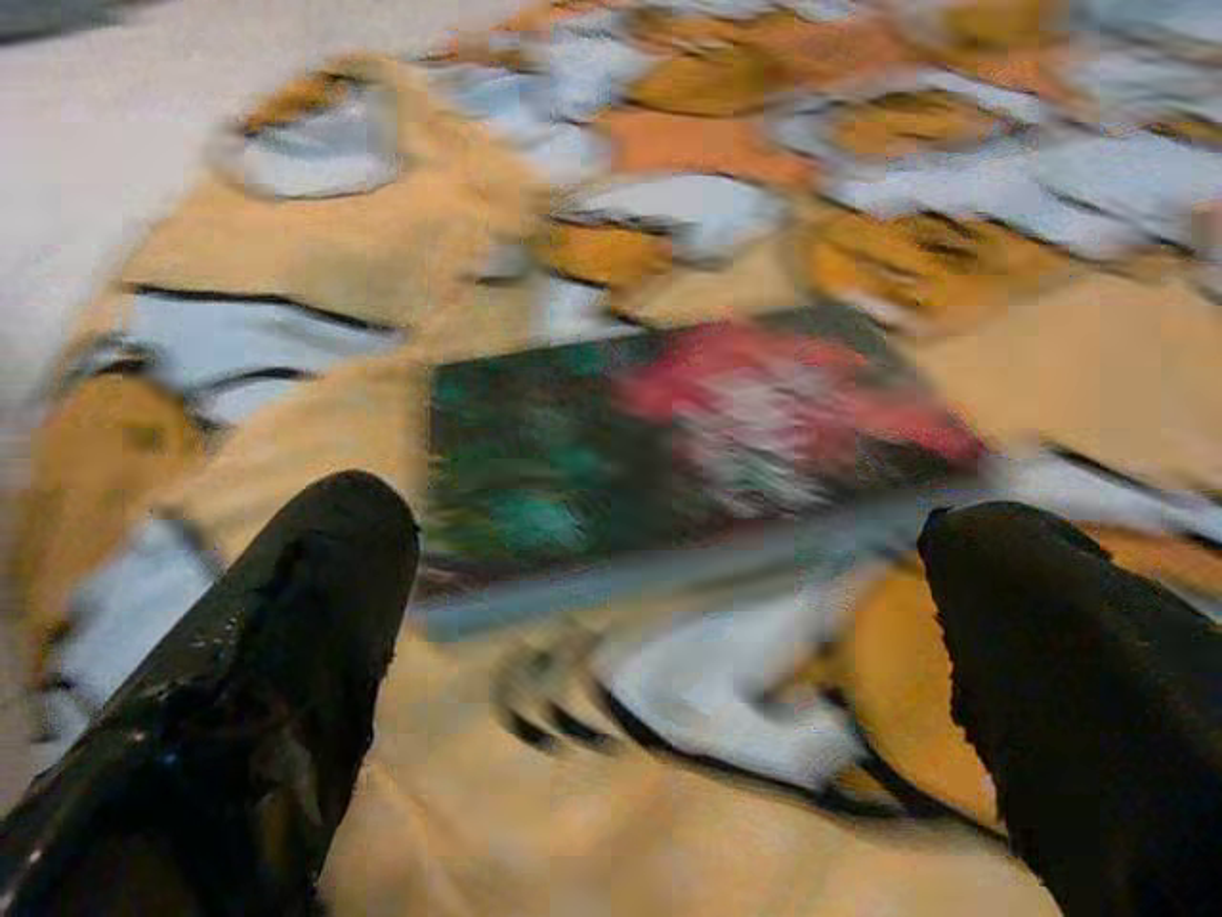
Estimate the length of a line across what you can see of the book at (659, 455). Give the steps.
Real span ~ 18.8 cm
Edge pixels: (426, 506), (936, 396)
Apparent span = sqrt((936 - 426)**2 + (506 - 396)**2) = 522 px
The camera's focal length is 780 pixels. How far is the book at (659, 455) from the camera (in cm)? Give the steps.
Depth = focal length * real span / apparent span = 780 * 18.8 / 522 = 28.1 cm
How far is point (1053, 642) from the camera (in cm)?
7.5
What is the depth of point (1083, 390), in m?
0.29
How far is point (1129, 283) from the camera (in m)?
0.34
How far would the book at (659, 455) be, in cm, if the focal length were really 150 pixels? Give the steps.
Depth = focal length * real span / apparent span = 150 * 18.8 / 522 = 5.4 cm
